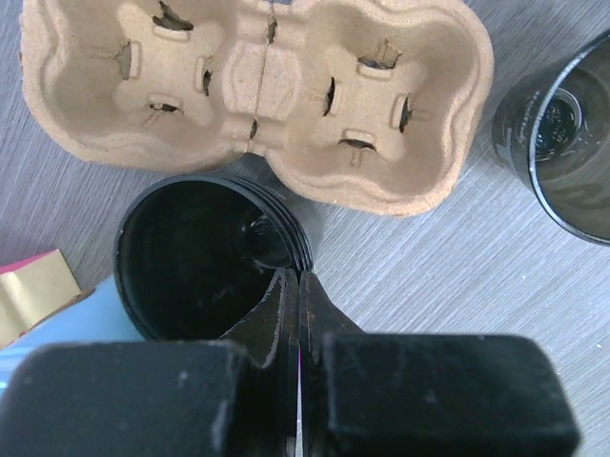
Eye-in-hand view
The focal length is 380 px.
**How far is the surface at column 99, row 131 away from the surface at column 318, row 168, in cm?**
11.4 cm

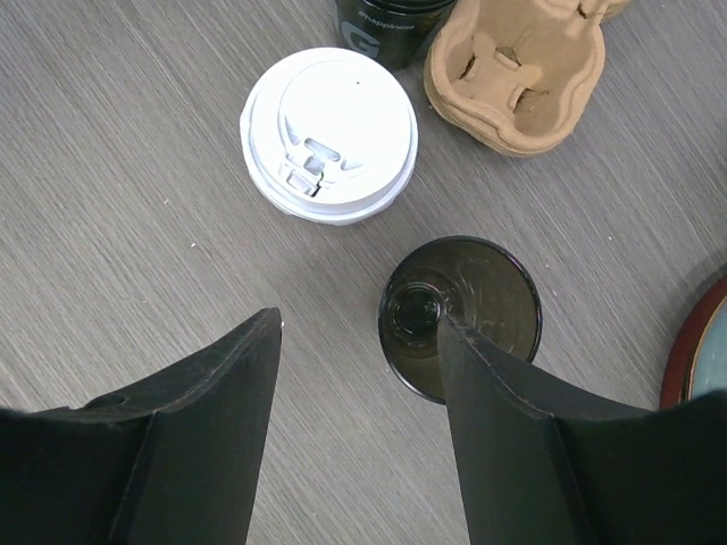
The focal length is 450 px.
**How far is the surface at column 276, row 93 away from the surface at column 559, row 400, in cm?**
19.2 cm

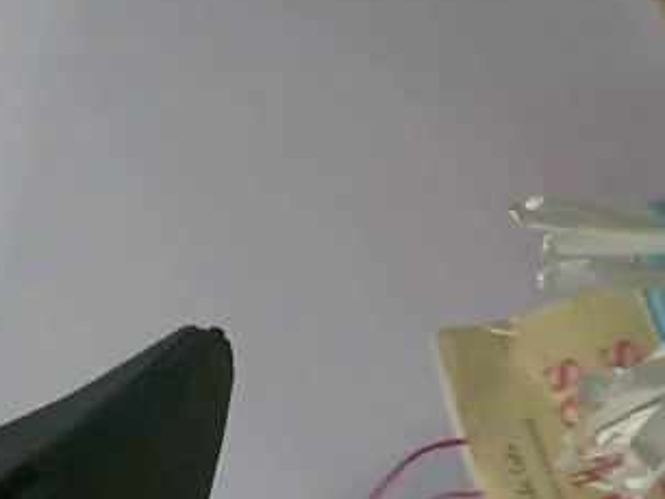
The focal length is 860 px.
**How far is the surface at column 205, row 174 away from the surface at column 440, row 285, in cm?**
20.8 cm

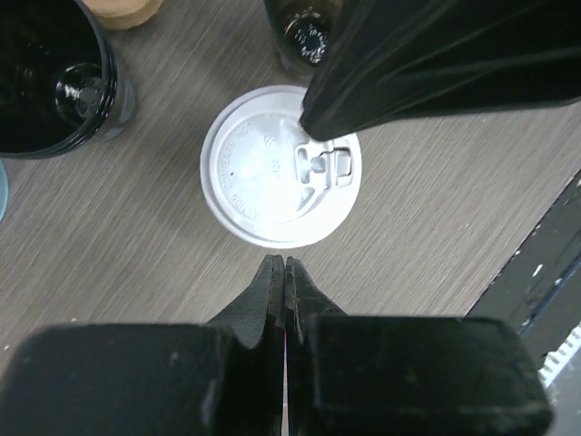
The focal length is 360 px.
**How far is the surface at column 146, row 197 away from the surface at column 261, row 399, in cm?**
25.1 cm

